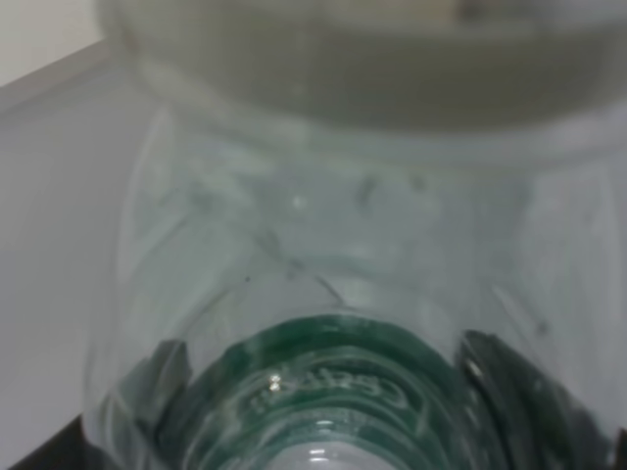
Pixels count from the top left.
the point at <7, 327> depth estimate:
42.3 cm.
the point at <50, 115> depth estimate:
41.1 cm.
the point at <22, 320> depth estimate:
42.4 cm.
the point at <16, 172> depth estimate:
42.8 cm.
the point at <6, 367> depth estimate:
41.7 cm.
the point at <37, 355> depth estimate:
42.0 cm.
